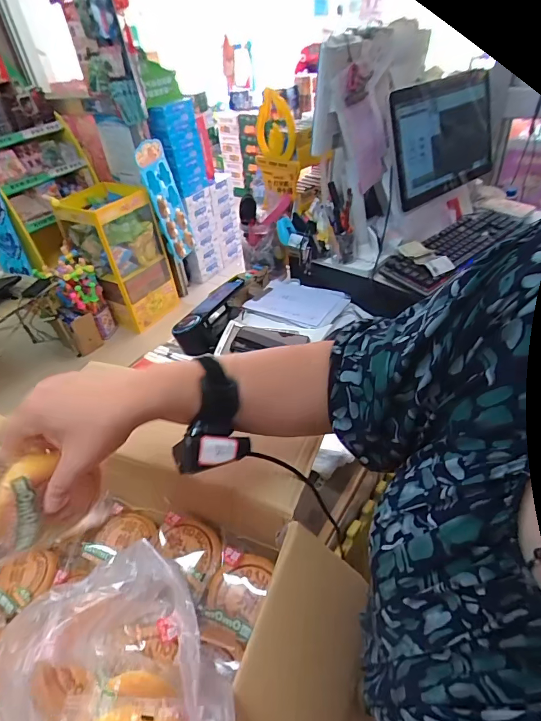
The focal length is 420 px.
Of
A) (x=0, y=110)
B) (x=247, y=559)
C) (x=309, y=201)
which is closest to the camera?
(x=247, y=559)

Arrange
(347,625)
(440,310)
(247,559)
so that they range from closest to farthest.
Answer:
1. (440,310)
2. (347,625)
3. (247,559)

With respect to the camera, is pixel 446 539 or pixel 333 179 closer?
pixel 446 539

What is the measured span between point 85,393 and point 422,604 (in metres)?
0.295

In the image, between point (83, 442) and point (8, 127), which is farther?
point (8, 127)

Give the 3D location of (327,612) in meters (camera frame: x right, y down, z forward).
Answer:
(0.056, 0.252, 0.417)

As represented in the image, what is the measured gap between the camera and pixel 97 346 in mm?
2597

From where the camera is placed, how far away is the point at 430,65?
1.112 meters

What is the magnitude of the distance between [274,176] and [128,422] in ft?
3.347

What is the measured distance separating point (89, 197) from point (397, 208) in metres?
2.143

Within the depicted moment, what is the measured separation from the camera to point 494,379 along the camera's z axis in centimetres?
25.8

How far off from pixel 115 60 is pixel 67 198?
0.754 meters

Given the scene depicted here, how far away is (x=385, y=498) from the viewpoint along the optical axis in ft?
1.115

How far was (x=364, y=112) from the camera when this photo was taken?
950 mm

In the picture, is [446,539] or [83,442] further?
[83,442]

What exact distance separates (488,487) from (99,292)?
2.592 m

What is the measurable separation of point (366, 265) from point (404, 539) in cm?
83.3

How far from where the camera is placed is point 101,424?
0.344m

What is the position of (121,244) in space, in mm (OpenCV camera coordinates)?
(-872, -681, 2448)

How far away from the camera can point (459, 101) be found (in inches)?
41.32

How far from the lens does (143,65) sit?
2294 mm

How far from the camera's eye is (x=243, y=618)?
0.467 meters

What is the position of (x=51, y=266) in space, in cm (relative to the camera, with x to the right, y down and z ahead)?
(-127.7, -54.6, 243.3)
